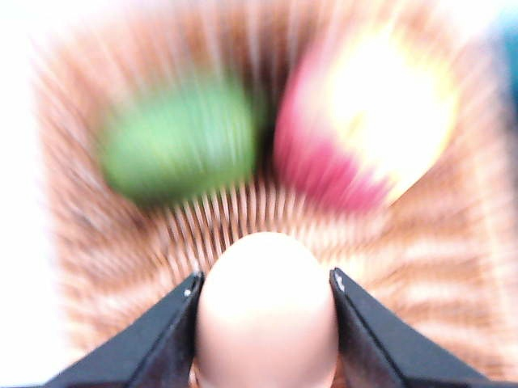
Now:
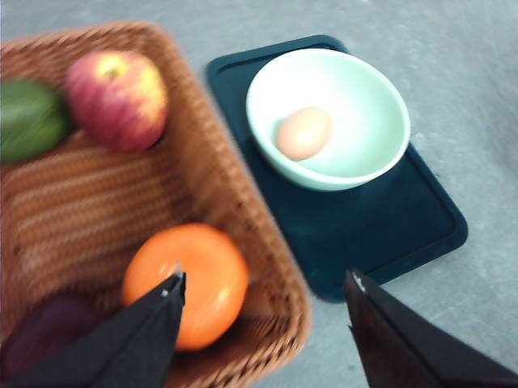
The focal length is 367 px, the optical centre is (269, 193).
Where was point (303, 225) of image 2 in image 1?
out of view
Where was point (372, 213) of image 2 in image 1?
out of view
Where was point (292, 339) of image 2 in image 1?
out of view
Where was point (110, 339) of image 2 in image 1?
on the gripper
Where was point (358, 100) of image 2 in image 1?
out of view
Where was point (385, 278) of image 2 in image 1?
out of view
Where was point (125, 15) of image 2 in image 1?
out of view
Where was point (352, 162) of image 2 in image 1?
out of view
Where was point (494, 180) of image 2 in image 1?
out of view
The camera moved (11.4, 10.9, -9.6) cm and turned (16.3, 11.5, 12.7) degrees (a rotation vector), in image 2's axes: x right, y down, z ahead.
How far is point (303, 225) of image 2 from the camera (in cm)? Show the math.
Match in image 1: out of view, so can't triangulate
Depth ~ 32.3 cm
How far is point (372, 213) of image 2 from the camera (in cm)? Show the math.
Match in image 1: out of view, so can't triangulate
Depth ~ 33.9 cm
